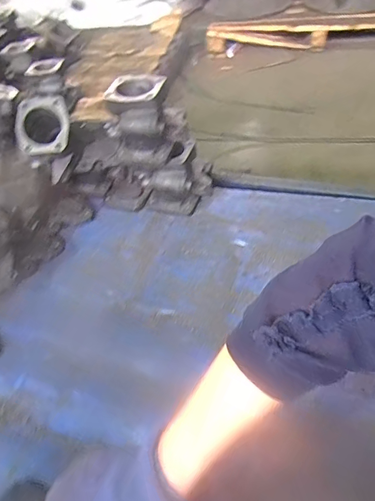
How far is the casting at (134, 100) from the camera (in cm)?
72.0
